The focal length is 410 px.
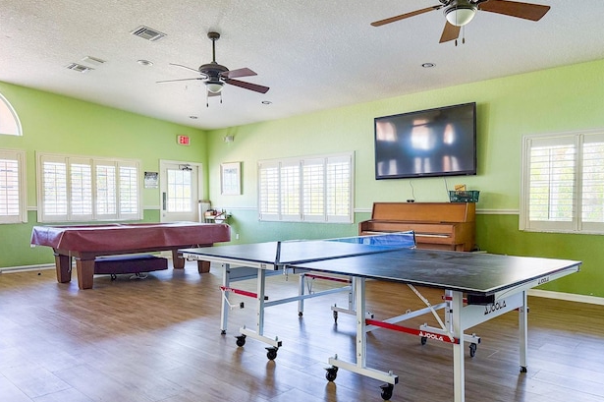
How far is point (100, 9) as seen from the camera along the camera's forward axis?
403 centimetres

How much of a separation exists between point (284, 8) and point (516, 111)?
3288 millimetres

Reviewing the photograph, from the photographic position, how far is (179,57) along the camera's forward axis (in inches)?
201

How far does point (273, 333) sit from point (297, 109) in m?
4.77

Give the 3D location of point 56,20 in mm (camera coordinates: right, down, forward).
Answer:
(-2578, -1898, 4323)

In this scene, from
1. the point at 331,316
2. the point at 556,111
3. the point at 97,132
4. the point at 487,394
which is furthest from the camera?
the point at 97,132

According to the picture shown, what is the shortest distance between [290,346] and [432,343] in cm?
115

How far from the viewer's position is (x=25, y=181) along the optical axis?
6.85 m

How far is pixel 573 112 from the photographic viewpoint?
4822mm

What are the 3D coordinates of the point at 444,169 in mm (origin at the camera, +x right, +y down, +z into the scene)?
(1999, -441, 5742)

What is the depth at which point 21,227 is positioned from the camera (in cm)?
685

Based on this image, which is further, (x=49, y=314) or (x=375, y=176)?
(x=375, y=176)

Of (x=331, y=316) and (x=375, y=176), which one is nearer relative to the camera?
(x=331, y=316)

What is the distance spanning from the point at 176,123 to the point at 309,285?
596 cm

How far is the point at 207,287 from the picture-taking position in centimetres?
546

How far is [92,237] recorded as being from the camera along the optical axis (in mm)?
5234

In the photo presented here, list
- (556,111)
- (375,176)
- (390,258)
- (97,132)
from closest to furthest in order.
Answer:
(390,258), (556,111), (375,176), (97,132)

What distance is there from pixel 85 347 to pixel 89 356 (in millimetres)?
227

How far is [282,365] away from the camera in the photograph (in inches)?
111

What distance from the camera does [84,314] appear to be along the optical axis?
418 centimetres

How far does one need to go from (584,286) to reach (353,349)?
335 centimetres

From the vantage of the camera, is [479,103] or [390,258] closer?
[390,258]

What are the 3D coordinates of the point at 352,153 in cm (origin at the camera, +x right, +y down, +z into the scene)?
(85, -80, 694)
